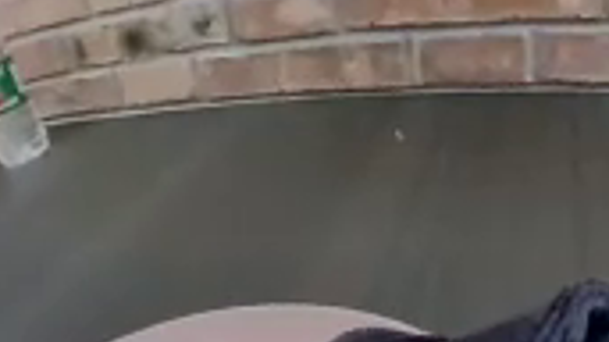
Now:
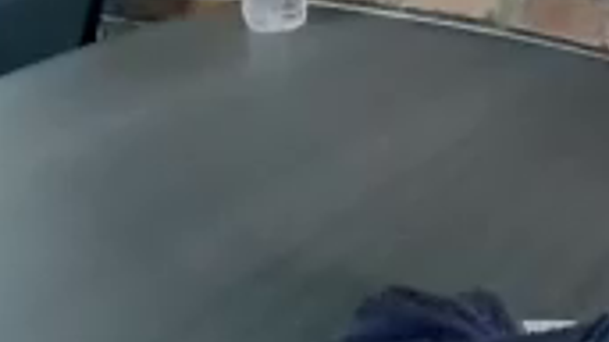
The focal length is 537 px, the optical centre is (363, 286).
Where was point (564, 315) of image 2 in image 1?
[214, 317]
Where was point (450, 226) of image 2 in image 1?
[144, 283]
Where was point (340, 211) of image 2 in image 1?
[73, 299]
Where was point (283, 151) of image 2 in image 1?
[34, 267]
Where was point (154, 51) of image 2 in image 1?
out of view
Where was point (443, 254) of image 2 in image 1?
[139, 305]
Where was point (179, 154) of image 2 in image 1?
out of view
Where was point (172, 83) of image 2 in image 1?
out of view
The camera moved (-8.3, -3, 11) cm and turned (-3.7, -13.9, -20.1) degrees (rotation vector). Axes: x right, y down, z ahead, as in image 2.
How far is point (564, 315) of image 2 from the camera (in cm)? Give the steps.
In image 1: (214, 317)
Lens distortion: too large to triangulate
Depth ≈ 19.2 cm
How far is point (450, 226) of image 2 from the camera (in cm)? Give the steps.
In image 1: (144, 283)
Lens distortion: too large to triangulate
Depth ≈ 23.6 cm
